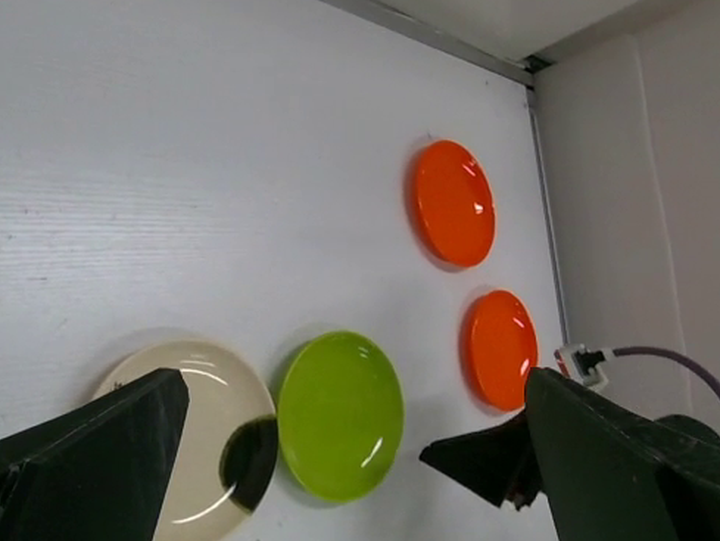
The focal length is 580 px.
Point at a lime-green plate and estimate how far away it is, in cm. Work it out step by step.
Pixel: (339, 414)
Endpoints: (340, 332), (340, 501)
Size in pixels = 501 - 332 = 169 px
Actual size ~ 14.9 cm
Depth = focal length * actual size / size in pixels = 580 * 14.9 / 169 = 51.1 cm
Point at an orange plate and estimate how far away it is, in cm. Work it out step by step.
Pixel: (451, 201)
Endpoints: (452, 142), (452, 263)
Size in pixels = 263 - 142 = 121 px
Actual size ~ 14.6 cm
Depth = focal length * actual size / size in pixels = 580 * 14.6 / 121 = 70.0 cm
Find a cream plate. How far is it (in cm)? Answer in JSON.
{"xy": [202, 507], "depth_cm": 42.0}
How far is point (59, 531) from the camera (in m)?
0.090
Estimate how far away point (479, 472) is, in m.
0.478
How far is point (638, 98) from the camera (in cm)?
82.7
